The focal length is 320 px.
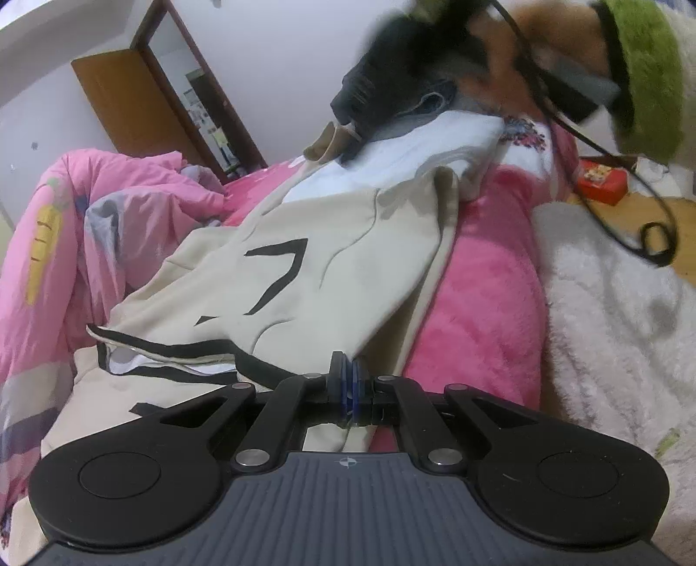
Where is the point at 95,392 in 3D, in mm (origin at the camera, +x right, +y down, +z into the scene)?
(-352, 149, 332)

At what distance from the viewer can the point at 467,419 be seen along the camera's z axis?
75 millimetres

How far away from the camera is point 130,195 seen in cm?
51.0

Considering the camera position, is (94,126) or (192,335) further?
(94,126)

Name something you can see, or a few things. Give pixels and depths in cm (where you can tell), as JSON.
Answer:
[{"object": "white cloth", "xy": [413, 153], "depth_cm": 35.3}, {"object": "beige garment", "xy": [312, 278], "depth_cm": 27.0}, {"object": "pink bed cover", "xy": [482, 304], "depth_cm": 18.9}, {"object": "crumpled pink quilt", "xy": [69, 235]}, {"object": "white fluffy blanket", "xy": [617, 322], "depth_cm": 16.8}]

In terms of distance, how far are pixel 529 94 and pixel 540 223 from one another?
0.118 metres

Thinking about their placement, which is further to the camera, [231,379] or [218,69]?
[218,69]

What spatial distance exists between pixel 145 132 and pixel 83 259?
193.9 cm

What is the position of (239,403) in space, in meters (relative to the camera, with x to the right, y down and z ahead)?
(-0.031, 0.033, 0.083)

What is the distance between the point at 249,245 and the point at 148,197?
31.0cm

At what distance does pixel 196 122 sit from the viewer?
2.326 metres

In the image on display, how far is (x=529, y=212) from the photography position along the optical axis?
24.8cm

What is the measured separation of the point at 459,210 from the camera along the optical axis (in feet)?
0.834

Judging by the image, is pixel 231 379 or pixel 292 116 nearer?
pixel 231 379

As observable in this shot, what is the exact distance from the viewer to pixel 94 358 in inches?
15.24

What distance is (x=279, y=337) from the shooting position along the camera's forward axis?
0.238 m

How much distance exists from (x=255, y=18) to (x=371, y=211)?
1.717 meters

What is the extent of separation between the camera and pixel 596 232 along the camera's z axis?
7.89 inches
